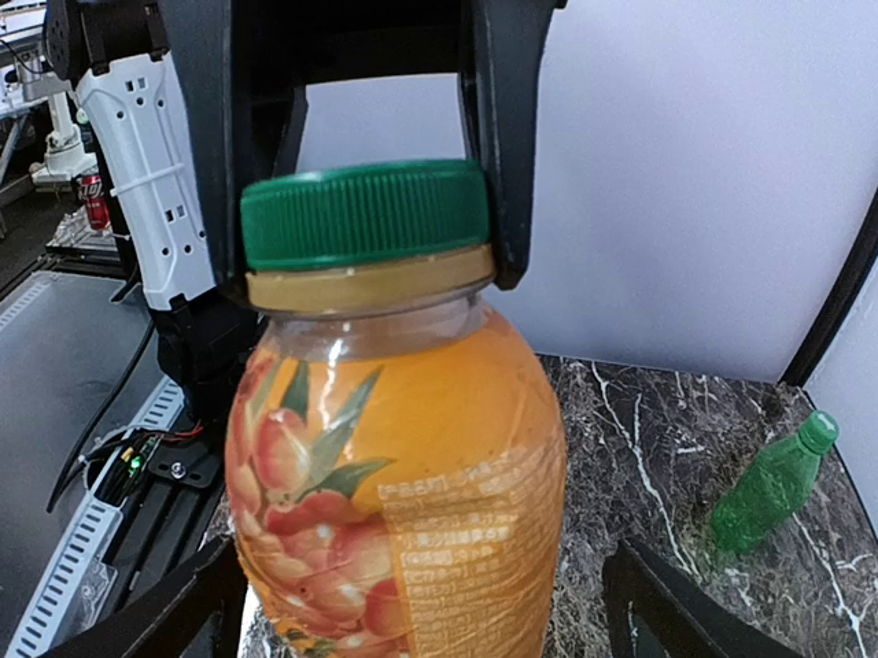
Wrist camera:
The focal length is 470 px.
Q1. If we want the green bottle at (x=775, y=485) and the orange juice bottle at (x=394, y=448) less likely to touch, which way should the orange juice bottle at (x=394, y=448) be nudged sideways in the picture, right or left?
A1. Left.

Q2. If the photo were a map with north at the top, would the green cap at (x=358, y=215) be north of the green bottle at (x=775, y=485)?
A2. Yes.

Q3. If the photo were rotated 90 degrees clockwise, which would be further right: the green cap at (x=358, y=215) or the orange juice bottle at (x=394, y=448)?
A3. The green cap.

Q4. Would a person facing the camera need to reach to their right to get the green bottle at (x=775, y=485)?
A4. No.

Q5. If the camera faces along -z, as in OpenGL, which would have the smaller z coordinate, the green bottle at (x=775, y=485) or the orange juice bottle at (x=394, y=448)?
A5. The green bottle.

